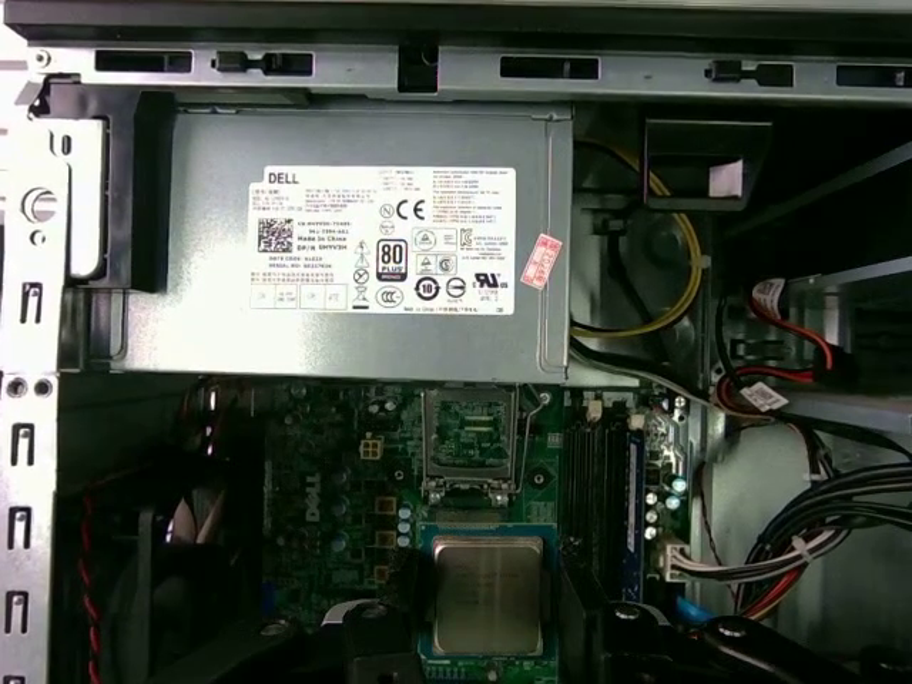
how far away is the open socket from the camera in this shot
Answer in centimetres. -> It's 30.3 centimetres away.
how far away is the large grey power supply from the camera in this shot
Answer in centimetres. -> It's 16.3 centimetres away.
How long is the large grey power supply, as best you can tell? Answer in centimetres. -> My estimate is 11.5 centimetres.
